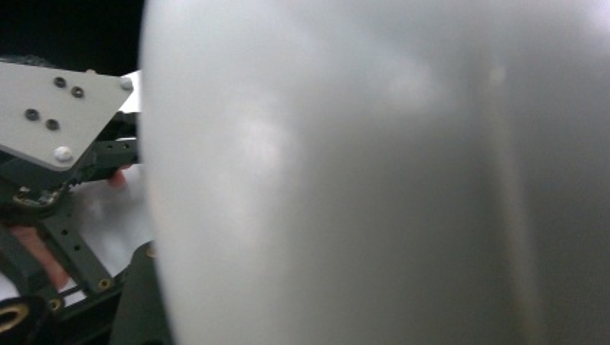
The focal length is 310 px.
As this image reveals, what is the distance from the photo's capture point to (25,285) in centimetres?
14.2

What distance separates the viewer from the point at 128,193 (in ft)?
0.83

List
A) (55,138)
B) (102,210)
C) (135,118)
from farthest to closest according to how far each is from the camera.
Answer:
(102,210) → (135,118) → (55,138)

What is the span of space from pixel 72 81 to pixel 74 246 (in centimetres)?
8.4

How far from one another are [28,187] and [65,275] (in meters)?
0.05

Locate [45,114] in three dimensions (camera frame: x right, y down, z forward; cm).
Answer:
(-10.9, -2.4, 13.1)

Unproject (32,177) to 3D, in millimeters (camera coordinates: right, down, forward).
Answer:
(-128, 3, 146)

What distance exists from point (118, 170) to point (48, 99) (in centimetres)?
10.3

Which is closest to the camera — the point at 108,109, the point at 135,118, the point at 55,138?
the point at 55,138

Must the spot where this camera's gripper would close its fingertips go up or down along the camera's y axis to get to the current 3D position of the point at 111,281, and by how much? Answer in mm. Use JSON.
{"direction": "down", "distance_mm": 52}

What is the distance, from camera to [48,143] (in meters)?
0.13

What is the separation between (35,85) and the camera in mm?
132

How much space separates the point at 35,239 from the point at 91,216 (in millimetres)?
88

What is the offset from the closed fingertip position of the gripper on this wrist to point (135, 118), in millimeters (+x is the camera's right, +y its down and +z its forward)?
(-129, -45, 109)

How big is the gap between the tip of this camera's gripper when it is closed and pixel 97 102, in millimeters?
121

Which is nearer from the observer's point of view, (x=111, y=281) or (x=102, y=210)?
(x=111, y=281)

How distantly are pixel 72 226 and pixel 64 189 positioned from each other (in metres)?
0.02

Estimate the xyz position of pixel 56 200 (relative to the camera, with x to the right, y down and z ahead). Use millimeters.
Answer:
(-130, 15, 163)

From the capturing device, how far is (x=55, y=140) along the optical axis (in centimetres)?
12.9

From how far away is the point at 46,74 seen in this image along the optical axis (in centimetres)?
13.7

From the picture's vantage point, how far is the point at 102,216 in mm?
241

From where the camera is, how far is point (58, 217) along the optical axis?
0.16 meters

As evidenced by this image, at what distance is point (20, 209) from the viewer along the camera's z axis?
152 millimetres

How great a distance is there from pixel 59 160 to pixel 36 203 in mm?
49

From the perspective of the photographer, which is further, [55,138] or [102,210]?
[102,210]
